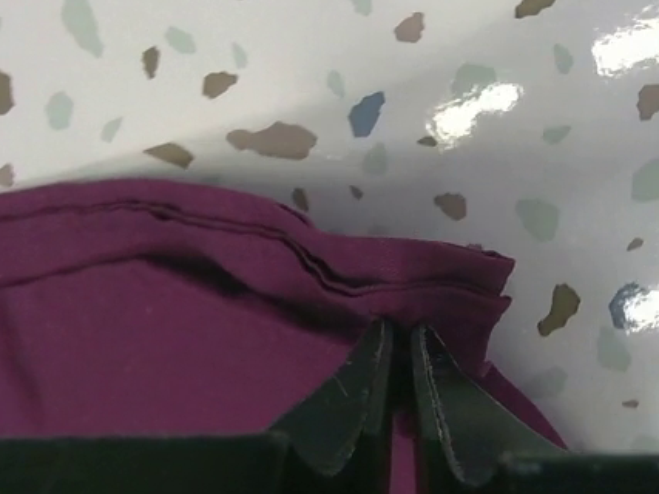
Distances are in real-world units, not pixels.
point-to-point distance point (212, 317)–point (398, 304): 7.4 cm
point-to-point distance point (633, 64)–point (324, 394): 13.5 cm
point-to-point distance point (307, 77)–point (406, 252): 6.5 cm
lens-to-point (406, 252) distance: 18.1 cm
